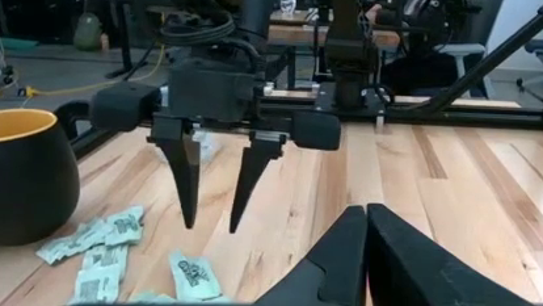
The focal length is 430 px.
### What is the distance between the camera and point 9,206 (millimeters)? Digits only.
396

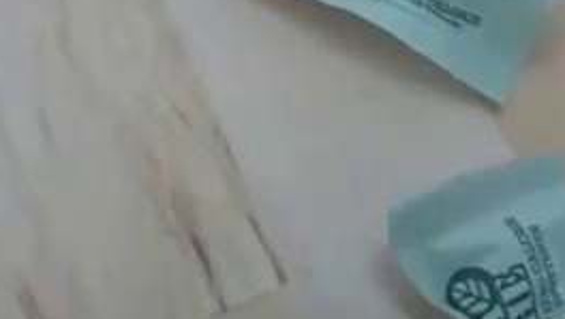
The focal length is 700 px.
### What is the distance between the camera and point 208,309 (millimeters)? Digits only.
113

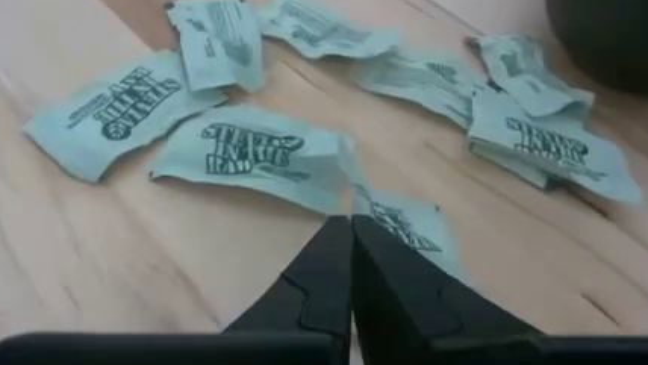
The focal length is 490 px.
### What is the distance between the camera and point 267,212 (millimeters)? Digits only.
152

